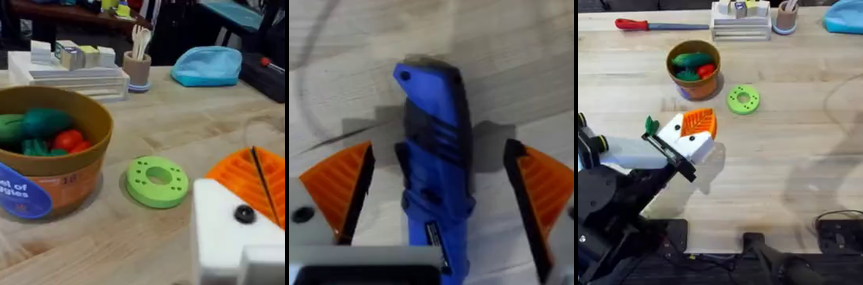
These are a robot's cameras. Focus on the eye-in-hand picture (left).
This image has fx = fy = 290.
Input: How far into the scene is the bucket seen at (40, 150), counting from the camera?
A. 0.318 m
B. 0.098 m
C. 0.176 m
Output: A.
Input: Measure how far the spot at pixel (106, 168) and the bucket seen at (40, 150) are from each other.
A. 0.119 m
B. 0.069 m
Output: A.
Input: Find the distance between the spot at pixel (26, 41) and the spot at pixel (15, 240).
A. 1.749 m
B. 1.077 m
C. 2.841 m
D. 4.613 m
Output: C.
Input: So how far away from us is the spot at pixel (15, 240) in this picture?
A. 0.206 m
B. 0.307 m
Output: B.
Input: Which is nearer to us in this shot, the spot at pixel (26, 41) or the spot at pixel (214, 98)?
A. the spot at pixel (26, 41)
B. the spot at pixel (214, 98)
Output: B.
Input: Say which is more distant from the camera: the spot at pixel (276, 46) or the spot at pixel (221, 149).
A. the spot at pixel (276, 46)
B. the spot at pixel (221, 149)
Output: A.
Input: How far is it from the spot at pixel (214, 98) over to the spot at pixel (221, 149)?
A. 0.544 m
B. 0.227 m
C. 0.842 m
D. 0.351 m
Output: B.
